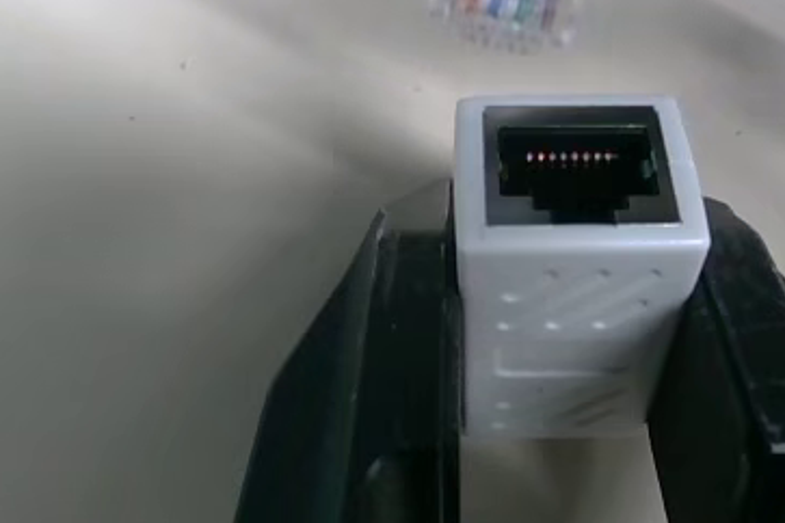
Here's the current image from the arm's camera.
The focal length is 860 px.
- the white coupler est. width: 0.8 inches
- the white coupler camera distance: 2.9 inches
